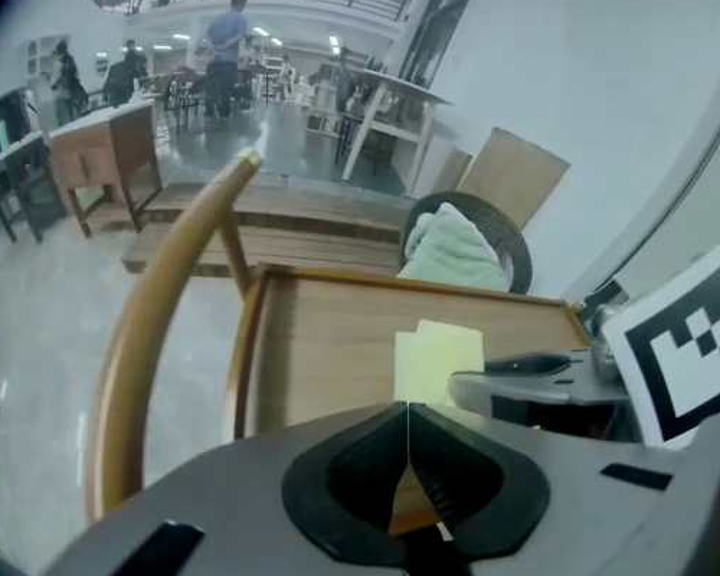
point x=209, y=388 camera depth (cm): 73.6
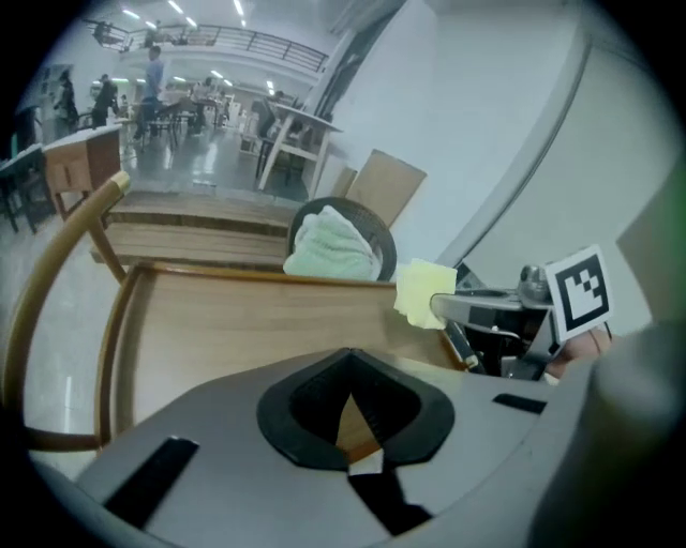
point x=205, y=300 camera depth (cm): 19.5
